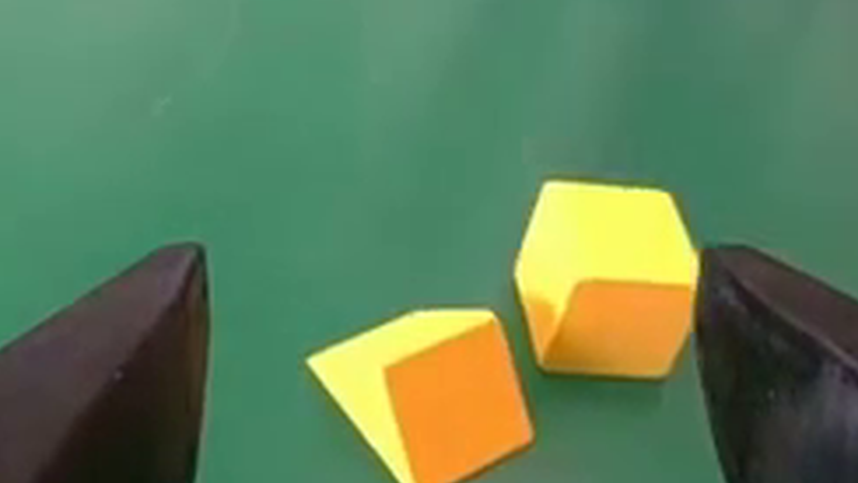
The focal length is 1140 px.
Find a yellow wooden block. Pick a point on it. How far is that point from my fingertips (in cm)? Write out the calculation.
Where the fingertips would meet: pixel (468, 305), depth: about 11.0 cm
Yellow wooden block: pixel (418, 376), depth: about 21.8 cm
Forward = object depth - fingertip depth = 21.8 - 11.0 = 10.8 cm
Right of the fingertips: about 0.1 cm
Down from the fingertips: about 3.3 cm
Total distance = sqrt(forward^2 + right^2 + down^2) = sqrt(10.8^2 + 0.1^2 + 3.3^2) = 11.3 cm
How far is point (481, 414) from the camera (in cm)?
22.6
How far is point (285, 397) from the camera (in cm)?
23.4
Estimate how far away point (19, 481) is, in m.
0.06
